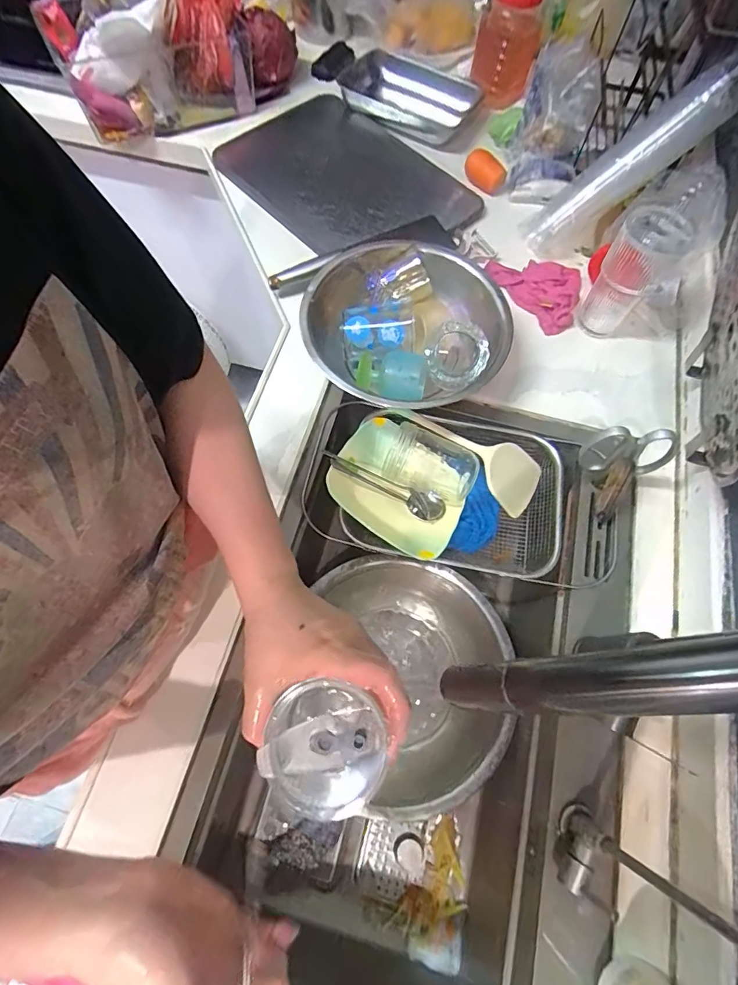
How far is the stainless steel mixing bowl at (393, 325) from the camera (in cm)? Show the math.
Edges: (299, 327), (514, 327)
Physical span ~ 30.7 cm
Apparent span = 514 - 299 = 215 px
Focal length ~ 450 px
Distance from the camera = focal length * physical span / apparent span = 450 * 30.7 / 215 = 64.3 cm
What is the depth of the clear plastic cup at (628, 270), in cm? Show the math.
Edges: (675, 209), (587, 333)
Physical span ~ 22.2 cm
Apparent span = sqrt((675 - 587)**2 + (333 - 209)**2) = 152 px
Distance from the camera = focal length * physical span / apparent span = 450 * 22.2 / 152 = 65.7 cm
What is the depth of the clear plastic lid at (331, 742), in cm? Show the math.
Edges: (322, 678), (322, 822)
Physical span ~ 9.9 cm
Apparent span = 822 - 678 = 144 px
Distance from the camera = focal length * physical span / apparent span = 450 * 9.9 / 144 = 30.9 cm
